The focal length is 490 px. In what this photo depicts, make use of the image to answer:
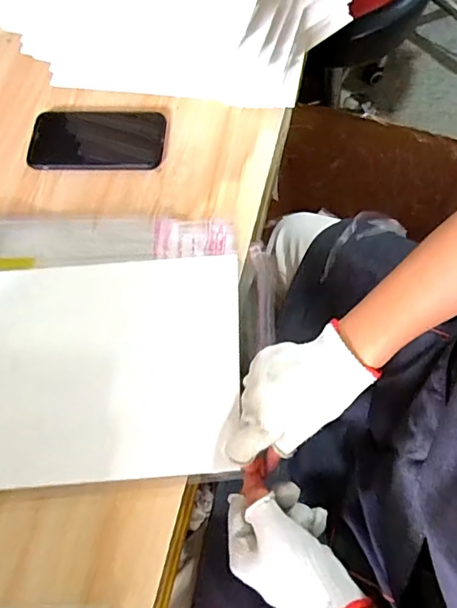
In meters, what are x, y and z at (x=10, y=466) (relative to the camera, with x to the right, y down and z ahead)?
(-0.179, 0.136, 0.470)

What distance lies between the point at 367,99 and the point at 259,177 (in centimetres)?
117.0

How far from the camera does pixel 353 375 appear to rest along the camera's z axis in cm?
40.6

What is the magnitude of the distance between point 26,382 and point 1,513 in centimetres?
11.2

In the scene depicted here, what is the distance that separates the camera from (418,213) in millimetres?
1120

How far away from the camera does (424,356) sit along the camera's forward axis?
492 mm

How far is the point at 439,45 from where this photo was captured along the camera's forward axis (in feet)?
4.988

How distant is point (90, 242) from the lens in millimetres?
540

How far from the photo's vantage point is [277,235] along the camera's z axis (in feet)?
2.175

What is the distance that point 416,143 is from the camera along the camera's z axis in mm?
915

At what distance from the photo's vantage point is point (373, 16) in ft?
2.708

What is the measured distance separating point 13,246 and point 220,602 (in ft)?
1.346

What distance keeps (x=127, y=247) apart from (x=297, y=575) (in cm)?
34.3

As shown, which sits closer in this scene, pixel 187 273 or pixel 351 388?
pixel 351 388

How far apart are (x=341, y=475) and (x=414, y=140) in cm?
68.1

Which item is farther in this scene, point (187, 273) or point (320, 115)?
point (320, 115)

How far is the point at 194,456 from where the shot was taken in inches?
18.26

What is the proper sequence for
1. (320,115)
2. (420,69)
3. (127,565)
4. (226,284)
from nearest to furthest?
1. (127,565)
2. (226,284)
3. (320,115)
4. (420,69)

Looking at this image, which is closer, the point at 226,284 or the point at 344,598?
the point at 344,598

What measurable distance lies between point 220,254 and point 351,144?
650mm

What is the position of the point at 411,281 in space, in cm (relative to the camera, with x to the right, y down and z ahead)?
(15.4, -2.0, 38.7)

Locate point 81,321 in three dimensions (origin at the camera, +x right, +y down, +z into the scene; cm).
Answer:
(-14.0, 1.4, 52.0)

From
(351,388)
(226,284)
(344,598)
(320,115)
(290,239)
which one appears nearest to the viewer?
(344,598)
